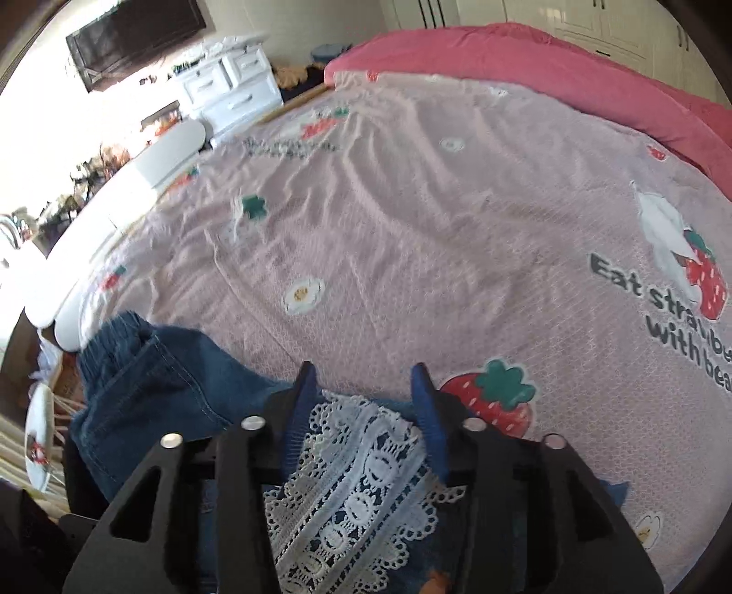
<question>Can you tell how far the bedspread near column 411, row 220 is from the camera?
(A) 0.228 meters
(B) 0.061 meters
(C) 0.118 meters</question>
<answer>A</answer>
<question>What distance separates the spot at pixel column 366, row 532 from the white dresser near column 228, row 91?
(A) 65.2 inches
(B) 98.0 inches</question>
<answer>A</answer>
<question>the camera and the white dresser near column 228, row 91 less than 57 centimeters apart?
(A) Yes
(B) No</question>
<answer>B</answer>
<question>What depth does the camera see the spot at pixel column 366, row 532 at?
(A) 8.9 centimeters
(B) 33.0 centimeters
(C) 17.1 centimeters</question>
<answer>A</answer>
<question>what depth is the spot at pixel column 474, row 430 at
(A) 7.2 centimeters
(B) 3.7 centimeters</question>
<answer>A</answer>
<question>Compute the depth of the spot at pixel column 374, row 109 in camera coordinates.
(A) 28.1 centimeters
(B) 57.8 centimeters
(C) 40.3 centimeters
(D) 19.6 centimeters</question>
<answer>C</answer>
